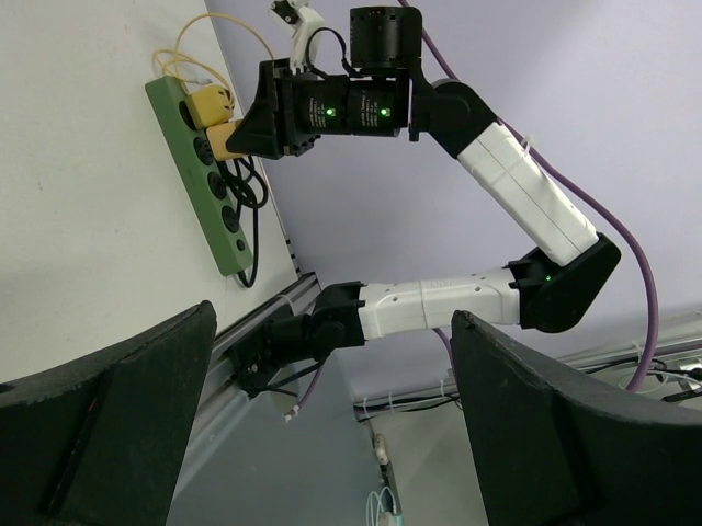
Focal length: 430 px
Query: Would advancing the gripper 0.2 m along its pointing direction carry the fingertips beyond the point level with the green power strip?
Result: No.
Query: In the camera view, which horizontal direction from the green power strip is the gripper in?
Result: right
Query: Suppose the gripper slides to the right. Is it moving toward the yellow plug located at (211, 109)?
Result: No.
